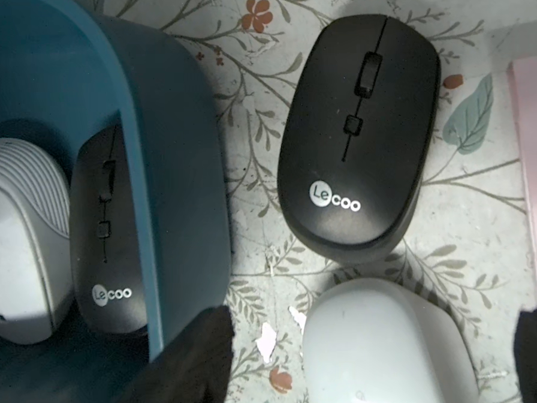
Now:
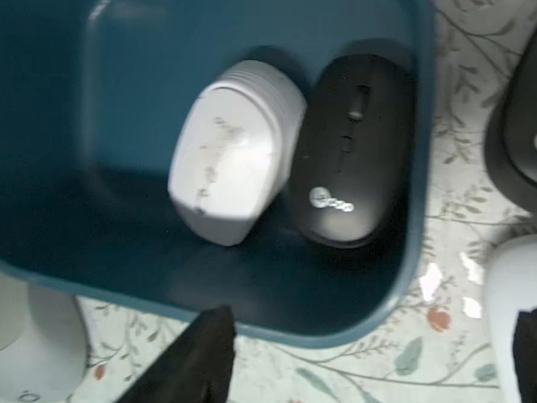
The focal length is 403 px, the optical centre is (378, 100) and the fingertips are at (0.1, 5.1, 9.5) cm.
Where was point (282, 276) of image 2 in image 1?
[95, 369]
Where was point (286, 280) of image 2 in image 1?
[99, 373]
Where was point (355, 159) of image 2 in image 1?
[116, 244]
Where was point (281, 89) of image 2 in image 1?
[31, 169]
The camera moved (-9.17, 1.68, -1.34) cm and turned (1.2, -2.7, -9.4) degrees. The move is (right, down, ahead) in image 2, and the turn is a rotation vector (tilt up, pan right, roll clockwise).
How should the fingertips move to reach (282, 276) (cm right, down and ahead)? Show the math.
Same point in image 1: (95, 369)
Lens distortion: small
Without the rotation = (95, 369) rotated by (-1.2, 2.7, 9.4) degrees = (80, 324)
Parallax in x = 80 - 282 = -202 px
Pixels from centre = 80 - 378 = -298 px
Depth = (focal length · move right - pixels from centre · move ahead) / parallax = (403 · (-9.17) - (-298) · (-1.34)) / (-202) = (-3695.51 - 399.32) / (-202) = -4094.83 / (-202) = 20.3 cm
Right of the camera ≈ -4.8 cm
Down from the camera ≈ 8.3 cm
Offset = (right, down, depth) - fingertips = (-4.8, 8.3, 20.3) - (0.1, 5.1, 9.5) = (-4.9, 3.2, 10.8) cm
Would closing now pinch that exact spot? no
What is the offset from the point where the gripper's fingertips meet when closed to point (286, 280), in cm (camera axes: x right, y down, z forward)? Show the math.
Same point in image 1: (99, 373)
Lens distortion: small
Without the rotation = (99, 373) rotated by (-1.2, 2.7, 9.4) degrees = (83, 329)
Parallax in x = 83 - 286 = -203 px
Pixels from centre = 83 - 378 = -295 px
Depth = (focal length · move right - pixels from centre · move ahead) / parallax = (403 · (-9.17) - (-295) · (-1.34)) / (-203) = (-3695.51 - 395.3) / (-203) = -4090.81 / (-203) = 20.2 cm
Right of the camera ≈ -4.6 cm
Down from the camera ≈ 8.4 cm
Offset = (right, down, depth) - fingertips = (-4.6, 8.4, 20.2) - (0.1, 5.1, 9.5) = (-4.7, 3.3, 10.7) cm
Would closing now pinch that exact spot? no
